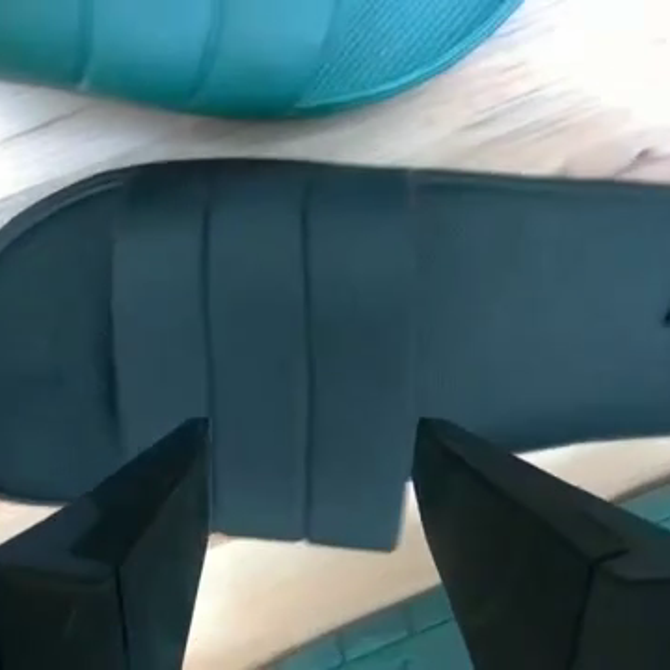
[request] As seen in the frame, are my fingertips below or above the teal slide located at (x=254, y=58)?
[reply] Below
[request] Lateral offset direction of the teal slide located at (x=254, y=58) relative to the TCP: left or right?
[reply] Left
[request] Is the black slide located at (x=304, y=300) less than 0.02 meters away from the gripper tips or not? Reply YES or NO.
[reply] NO
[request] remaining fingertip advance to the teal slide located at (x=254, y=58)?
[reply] 4.1 centimeters
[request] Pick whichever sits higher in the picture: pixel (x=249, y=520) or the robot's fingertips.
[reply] The robot's fingertips
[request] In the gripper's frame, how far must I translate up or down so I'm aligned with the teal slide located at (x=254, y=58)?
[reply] Up: 6.8 centimeters
